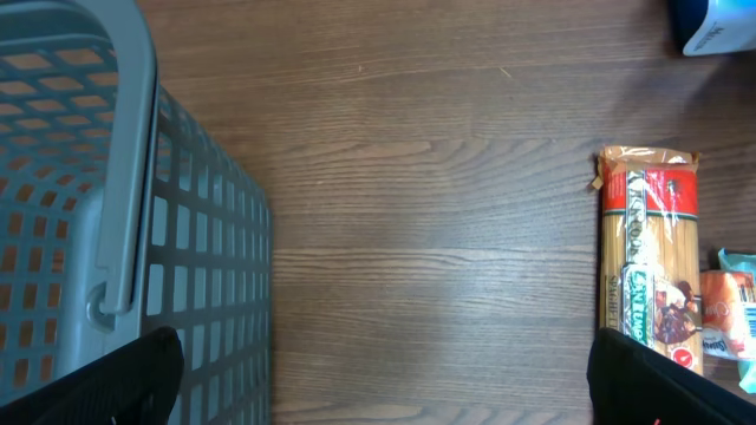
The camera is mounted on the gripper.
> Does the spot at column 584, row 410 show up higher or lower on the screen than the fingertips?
lower
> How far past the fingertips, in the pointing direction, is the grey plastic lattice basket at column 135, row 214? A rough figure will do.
7 cm
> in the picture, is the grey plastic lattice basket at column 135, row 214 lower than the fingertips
no
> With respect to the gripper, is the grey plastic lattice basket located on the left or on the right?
left
